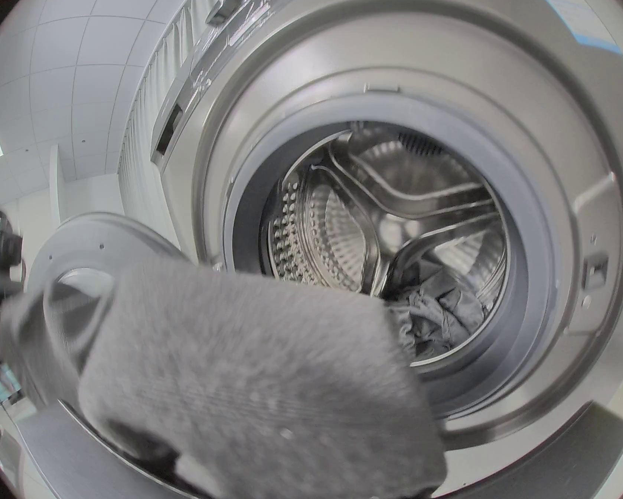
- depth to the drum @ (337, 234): 0.490 metres
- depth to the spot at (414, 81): 0.083 metres
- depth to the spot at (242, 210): 0.202 metres
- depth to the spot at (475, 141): 0.074 metres
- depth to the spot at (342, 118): 0.109 metres
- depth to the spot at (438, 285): 0.358 metres
